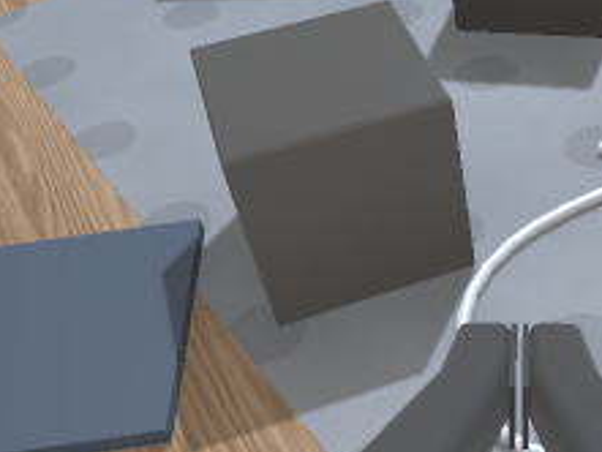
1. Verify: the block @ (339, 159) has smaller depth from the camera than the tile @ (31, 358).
Yes
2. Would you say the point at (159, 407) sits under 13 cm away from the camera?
No
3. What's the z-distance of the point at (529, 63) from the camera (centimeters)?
31.3 cm
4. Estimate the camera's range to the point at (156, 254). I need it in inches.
10.7 in
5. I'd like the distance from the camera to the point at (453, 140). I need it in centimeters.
22.1 cm
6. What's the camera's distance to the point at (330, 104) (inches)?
8.7 in
